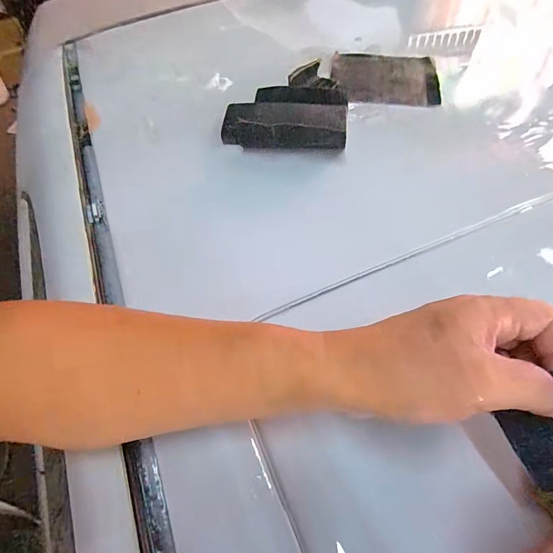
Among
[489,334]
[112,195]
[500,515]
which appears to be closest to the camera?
[489,334]

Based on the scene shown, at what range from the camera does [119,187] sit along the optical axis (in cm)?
46.2

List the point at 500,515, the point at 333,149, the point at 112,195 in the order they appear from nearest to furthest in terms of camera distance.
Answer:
the point at 500,515, the point at 333,149, the point at 112,195

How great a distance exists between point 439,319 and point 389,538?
14.9cm

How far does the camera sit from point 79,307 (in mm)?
252

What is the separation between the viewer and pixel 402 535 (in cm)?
23.3

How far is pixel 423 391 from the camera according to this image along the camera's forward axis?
178 mm

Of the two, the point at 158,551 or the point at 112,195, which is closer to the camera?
the point at 158,551

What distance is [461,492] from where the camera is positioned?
24.0 centimetres

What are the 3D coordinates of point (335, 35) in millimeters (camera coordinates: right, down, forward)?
(87, -355, 544)

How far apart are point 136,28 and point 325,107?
1.433 ft

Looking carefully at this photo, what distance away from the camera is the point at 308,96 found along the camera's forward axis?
0.430 m

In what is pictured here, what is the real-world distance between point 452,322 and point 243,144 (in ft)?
0.990

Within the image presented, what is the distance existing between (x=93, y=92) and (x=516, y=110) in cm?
63.5

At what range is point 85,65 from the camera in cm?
57.4

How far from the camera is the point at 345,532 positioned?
23.8 cm

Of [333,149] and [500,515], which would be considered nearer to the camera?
[500,515]

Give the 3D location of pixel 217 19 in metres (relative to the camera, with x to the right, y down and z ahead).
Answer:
(-0.100, -0.437, 0.626)

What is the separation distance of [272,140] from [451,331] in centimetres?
28.8

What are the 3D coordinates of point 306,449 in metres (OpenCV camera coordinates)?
(0.022, 0.124, 0.264)

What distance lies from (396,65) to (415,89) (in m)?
0.058

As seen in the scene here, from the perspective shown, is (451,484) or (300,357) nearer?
(300,357)

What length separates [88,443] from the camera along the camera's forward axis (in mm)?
240
